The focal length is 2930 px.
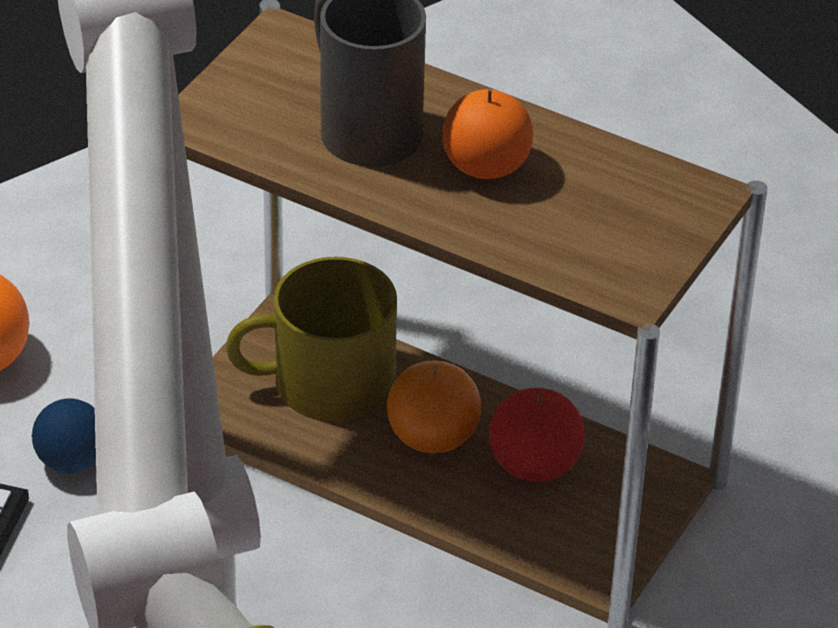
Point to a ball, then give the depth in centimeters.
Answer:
(65, 435), 211.3 centimeters

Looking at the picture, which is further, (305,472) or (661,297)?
(305,472)

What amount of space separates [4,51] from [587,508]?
2.076 meters

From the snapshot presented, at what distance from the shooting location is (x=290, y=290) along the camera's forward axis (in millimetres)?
2183

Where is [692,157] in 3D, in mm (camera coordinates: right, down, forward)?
(227, -130, 2426)

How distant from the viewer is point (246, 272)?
231.2cm

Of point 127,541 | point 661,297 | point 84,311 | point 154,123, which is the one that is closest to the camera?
point 127,541

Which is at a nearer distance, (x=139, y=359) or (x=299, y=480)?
(x=139, y=359)

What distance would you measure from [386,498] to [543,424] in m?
0.128

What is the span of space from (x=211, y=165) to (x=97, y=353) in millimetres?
383

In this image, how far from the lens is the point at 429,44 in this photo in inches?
99.52

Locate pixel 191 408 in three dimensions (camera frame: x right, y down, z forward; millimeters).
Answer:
(-143, 59, 1838)

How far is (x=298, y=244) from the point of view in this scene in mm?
2337

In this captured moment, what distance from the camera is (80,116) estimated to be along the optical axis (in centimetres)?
391.6

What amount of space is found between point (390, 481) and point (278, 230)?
0.226 meters

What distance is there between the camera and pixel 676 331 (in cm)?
227.4

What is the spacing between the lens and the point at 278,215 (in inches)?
87.52

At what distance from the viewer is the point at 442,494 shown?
2.128 metres
